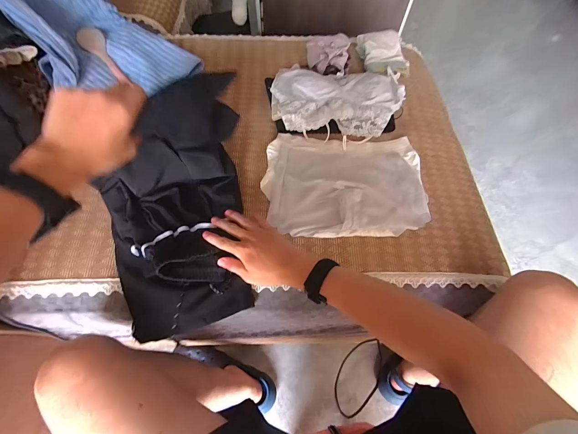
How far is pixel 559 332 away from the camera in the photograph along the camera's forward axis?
38.2 centimetres

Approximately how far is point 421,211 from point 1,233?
2.009ft

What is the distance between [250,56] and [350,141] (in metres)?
0.401

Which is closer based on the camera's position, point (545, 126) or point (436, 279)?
point (436, 279)

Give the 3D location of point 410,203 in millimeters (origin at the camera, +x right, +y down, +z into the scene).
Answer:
(253, -29, 595)

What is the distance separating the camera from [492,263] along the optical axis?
21.93 inches

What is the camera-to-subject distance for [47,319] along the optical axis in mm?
514

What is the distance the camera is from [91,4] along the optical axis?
768 millimetres

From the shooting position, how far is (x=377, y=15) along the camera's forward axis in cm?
120.7

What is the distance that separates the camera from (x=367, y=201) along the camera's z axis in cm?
58.0

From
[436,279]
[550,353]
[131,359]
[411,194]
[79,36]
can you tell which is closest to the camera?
[550,353]

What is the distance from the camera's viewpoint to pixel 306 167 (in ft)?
2.014

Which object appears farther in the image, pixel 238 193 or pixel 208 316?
pixel 238 193

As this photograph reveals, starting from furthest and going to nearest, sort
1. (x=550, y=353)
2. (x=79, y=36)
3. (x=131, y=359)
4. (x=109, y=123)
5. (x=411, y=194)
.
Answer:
(x=79, y=36) → (x=411, y=194) → (x=131, y=359) → (x=550, y=353) → (x=109, y=123)

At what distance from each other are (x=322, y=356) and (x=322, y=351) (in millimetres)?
14

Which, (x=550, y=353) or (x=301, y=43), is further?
(x=301, y=43)

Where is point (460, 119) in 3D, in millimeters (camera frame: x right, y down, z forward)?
(808, -460, 1341)

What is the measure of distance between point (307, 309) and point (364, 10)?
1252 millimetres

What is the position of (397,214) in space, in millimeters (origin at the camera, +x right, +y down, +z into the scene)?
(218, -6, 574)

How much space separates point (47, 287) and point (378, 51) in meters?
0.917

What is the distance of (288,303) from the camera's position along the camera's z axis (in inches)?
20.39

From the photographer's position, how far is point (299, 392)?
31.44 inches

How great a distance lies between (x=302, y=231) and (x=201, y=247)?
0.623 feet
